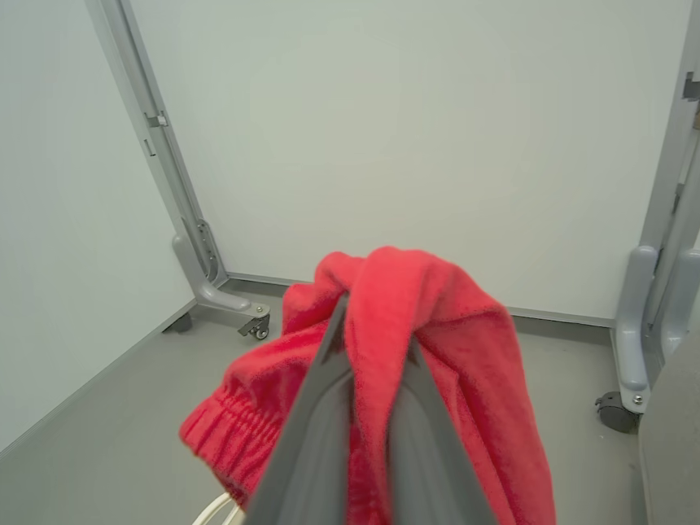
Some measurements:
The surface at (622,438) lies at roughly 60.9 centimetres from the camera.
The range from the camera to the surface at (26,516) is 64.9 centimetres.
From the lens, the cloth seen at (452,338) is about 10.7 centimetres away.
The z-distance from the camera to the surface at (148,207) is 85.9 centimetres.
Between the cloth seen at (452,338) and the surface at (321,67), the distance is 71.9 centimetres.
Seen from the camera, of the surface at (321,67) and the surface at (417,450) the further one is the surface at (321,67).
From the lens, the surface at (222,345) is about 97.1 centimetres away.
